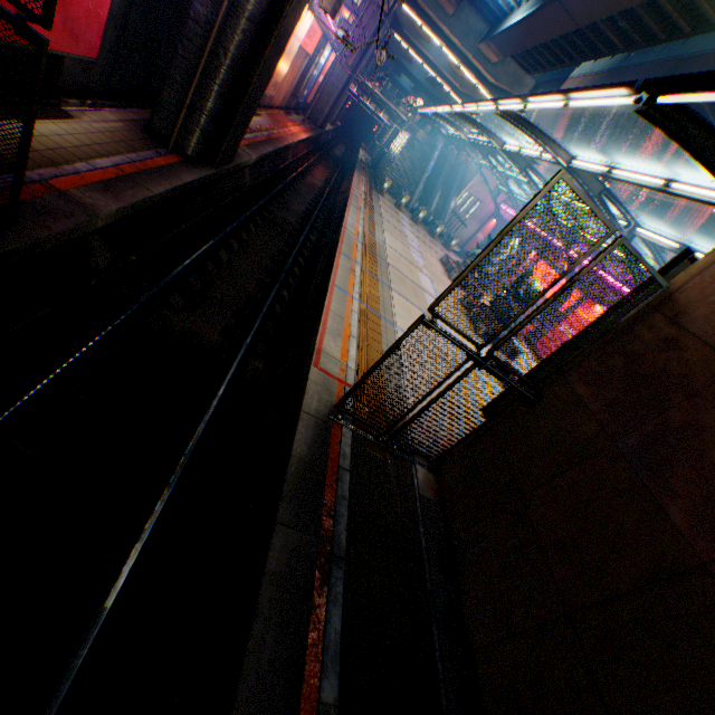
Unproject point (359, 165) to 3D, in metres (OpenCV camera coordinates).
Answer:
(0.17, -19.58, 36.53)

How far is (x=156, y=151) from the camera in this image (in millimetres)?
9391

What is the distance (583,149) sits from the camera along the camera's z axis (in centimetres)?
3347

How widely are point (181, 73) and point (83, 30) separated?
2.94 meters

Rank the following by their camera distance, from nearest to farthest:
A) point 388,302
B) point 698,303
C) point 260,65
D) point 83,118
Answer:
point 698,303 < point 83,118 < point 260,65 < point 388,302

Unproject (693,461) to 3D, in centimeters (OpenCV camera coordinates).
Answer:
(363, 113, 387)

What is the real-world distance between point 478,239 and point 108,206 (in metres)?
38.4

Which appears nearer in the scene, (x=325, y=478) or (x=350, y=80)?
(x=325, y=478)

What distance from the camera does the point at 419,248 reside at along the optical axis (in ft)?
80.5

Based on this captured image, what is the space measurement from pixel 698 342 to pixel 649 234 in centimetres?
1044

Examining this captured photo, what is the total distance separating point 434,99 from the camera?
64.9 m

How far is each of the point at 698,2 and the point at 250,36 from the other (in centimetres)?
1926

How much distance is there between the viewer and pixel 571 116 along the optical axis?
3409 cm

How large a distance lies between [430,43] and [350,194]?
1402 inches

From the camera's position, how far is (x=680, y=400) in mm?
4270

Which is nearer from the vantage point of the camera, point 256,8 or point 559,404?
point 559,404

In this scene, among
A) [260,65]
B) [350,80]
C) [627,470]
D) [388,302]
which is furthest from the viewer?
[350,80]

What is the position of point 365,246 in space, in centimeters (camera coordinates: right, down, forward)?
(38, -498, 1603)

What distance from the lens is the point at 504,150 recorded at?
1733cm

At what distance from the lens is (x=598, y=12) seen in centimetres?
1741

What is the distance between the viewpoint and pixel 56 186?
6.07 meters

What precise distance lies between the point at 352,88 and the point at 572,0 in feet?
88.8

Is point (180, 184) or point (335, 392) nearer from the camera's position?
point (335, 392)
